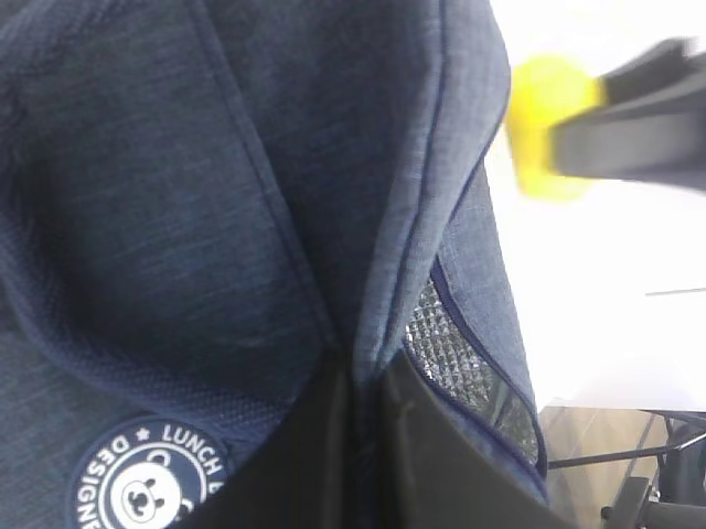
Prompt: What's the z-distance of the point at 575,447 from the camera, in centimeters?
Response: approximately 233.7 centimeters

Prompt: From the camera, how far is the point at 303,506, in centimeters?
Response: approximately 6.4 centimeters

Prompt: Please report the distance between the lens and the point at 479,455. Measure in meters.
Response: approximately 0.078 meters

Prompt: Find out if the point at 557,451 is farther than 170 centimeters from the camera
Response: yep

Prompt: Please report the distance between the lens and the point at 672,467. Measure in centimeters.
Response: approximately 192.0 centimeters

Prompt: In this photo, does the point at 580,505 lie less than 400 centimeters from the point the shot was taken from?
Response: yep

